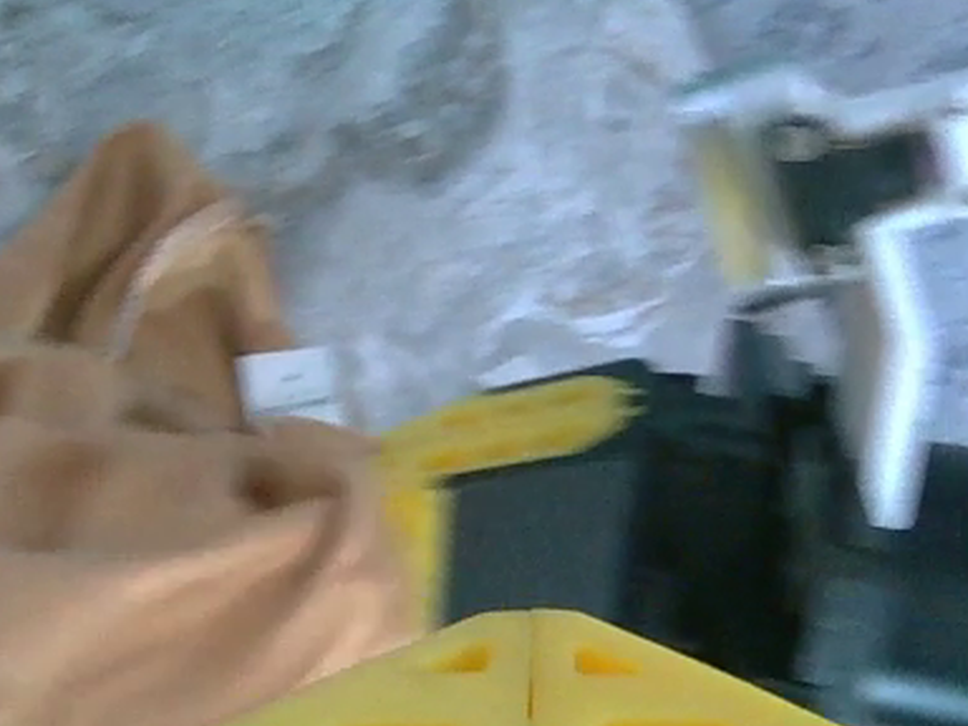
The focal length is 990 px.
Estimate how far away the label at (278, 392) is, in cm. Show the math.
Physical size ≈ 2.7 cm
Edge pixels: (243, 397), (338, 384)
Apparent size = sqrt((338 - 243)^2 + (397 - 384)^2) = 96 px
Distance from the camera = focal length * physical size / apparent size = 990 * 2.7 / 96 = 27.8 cm
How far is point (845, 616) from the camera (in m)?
0.14
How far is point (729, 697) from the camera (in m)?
0.07
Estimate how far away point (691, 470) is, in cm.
17.3
